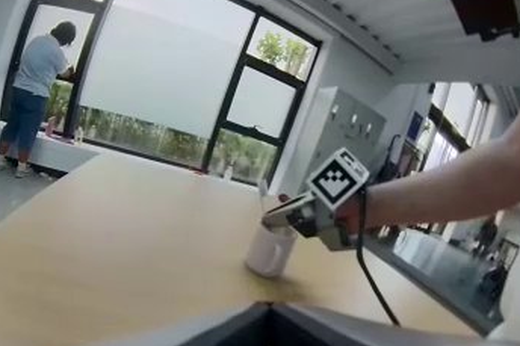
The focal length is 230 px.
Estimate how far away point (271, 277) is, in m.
0.433
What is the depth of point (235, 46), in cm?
239.4
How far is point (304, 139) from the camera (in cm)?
258.0
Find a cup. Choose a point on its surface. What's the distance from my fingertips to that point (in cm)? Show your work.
Where the fingertips would meet: pixel (273, 294), depth ~ 11.0 cm
Cup: pixel (271, 247), depth ~ 39.8 cm
Forward = object depth - fingertip depth = 39.8 - 11.0 = 28.8 cm
Right of the fingertips ~ 1.6 cm
Down from the fingertips ~ 4.8 cm
Distance = sqrt(forward**2 + right**2 + down**2) = sqrt(28.8**2 + 1.6**2 + 4.8**2) = 29.2 cm
